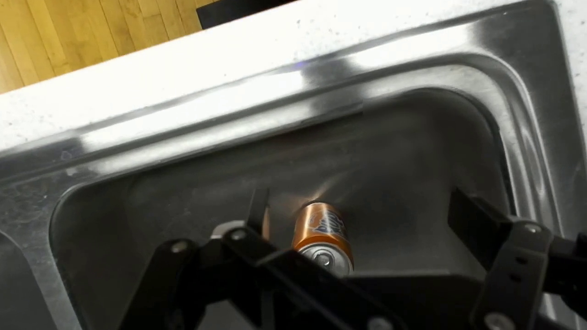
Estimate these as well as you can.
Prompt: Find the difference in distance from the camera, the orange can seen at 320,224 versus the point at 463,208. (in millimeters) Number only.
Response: 169

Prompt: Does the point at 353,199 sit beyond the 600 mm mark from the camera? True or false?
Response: False.

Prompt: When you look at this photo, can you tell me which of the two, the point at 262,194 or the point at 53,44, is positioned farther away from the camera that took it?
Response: point at 53,44

